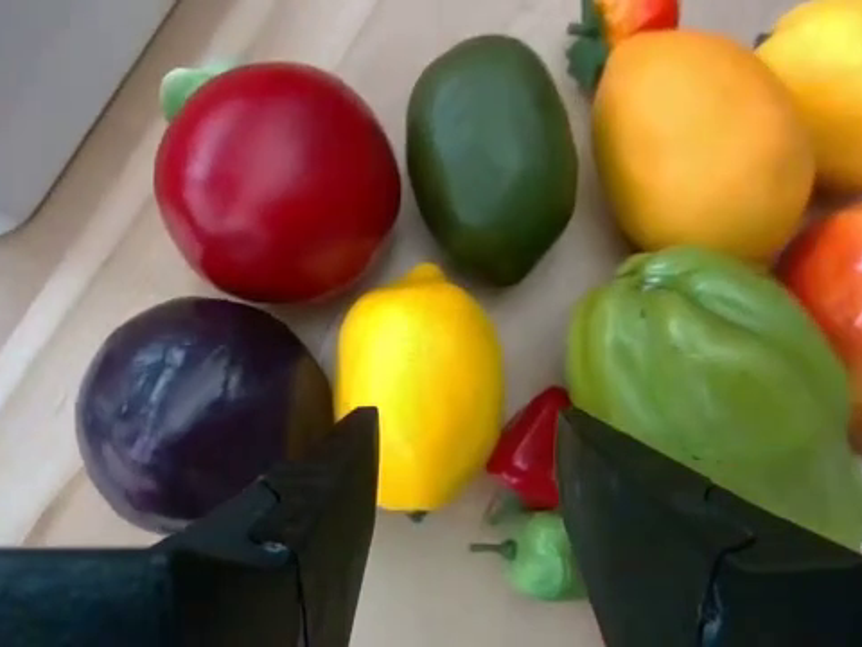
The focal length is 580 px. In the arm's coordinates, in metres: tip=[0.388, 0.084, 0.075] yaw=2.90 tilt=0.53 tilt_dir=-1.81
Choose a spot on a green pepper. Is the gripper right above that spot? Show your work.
Green pepper: pixel (722, 376)
Going straight down, the gripper lands at: (459, 433)
Error right in the picture ~ 0.057 m
Error up in the picture ~ 0.012 m
Picture right, in the arm's axes = (cos(yaw), sin(yaw)) = (cos(2.90), sin(2.90)) = (-0.971, 0.239)
Picture up, in the arm's axes = (-sin(yaw), cos(yaw)) = (-0.239, -0.971)
Move = error right * picture right + error up * picture up = 0.057 * (-0.971, 0.239) + 0.012 * (-0.239, -0.971) = (-0.058, 0.002) m
Target = tip + move = (0.388, 0.084) + (-0.058, 0.002) = (0.330, 0.086) m
Distance to move = sqrt((-0.058)**2 + 0.002**2) = 0.058 m
Lined up (within 0.02 m)? 0.058 >= 0.02, so no
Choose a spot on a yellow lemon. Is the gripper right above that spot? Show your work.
Yellow lemon: pixel (419, 381)
Going straight down, the gripper lands at: (459, 433)
Error right in the picture ~ -0.011 m
Error up in the picture ~ 0.014 m
Picture right, in the arm's axes = (cos(yaw), sin(yaw)) = (cos(2.90), sin(2.90)) = (-0.971, 0.239)
Picture up, in the arm's axes = (-sin(yaw), cos(yaw)) = (-0.239, -0.971)
Move = error right * picture right + error up * picture up = -0.011 * (-0.971, 0.239) + 0.014 * (-0.239, -0.971) = (0.007, -0.016) m
Target = tip + move = (0.388, 0.084) + (0.007, -0.016) = (0.395, 0.068) m
Distance to move = sqrt(0.007**2 + (-0.016)**2) = 0.017 m
Lined up (within 0.02 m)? 0.017 < 0.02, so yes
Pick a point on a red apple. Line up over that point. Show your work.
Red apple: pixel (277, 177)
Going straight down, the gripper lands at: (459, 433)
Error right in the picture ~ -0.047 m
Error up in the picture ~ 0.065 m
Picture right, in the arm's axes = (cos(yaw), sin(yaw)) = (cos(2.90), sin(2.90)) = (-0.971, 0.239)
Picture up, in the arm's axes = (-sin(yaw), cos(yaw)) = (-0.239, -0.971)
Move = error right * picture right + error up * picture up = -0.047 * (-0.971, 0.239) + 0.065 * (-0.239, -0.971) = (0.030, -0.074) m
Target = tip + move = (0.388, 0.084) + (0.030, -0.074) = (0.418, 0.010) m
Distance to move = sqrt(0.030**2 + (-0.074)**2) = 0.080 m
Lined up before the move (within 0.02 m)? 0.080 >= 0.02, so no
